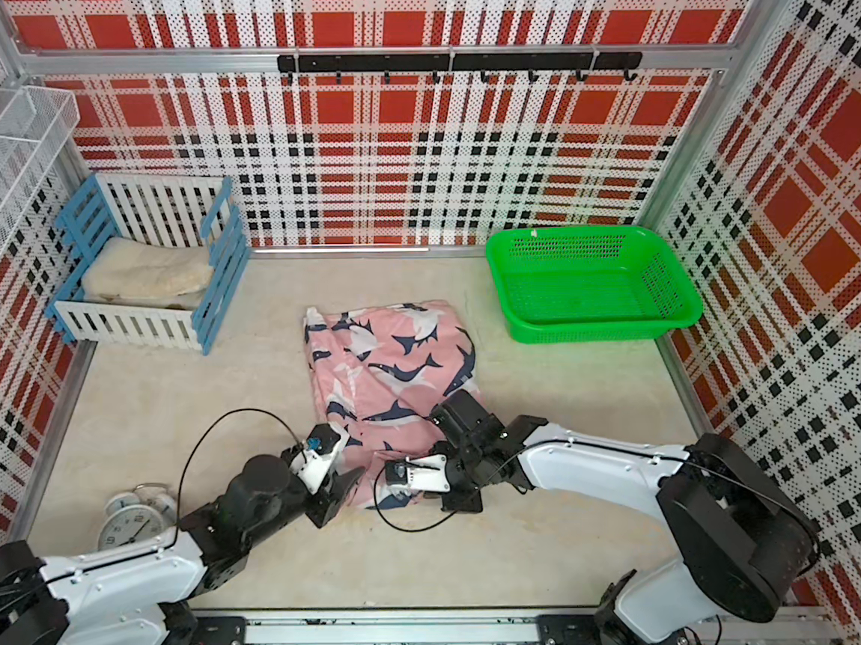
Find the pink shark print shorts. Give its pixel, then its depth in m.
(379, 375), 1.032 m
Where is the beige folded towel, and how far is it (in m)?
(121, 269), 1.140 m
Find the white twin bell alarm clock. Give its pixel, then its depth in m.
(138, 515), 0.832 m
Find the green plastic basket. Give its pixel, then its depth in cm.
(570, 285), 118.3 cm
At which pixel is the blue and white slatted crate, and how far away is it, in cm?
(149, 257), 117.5 cm
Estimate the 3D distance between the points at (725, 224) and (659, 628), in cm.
70.6
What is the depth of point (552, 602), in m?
0.80
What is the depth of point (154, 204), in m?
1.14
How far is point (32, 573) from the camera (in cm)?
47.0
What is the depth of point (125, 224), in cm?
119.9
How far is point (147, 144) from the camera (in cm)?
107.7
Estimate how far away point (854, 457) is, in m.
0.73
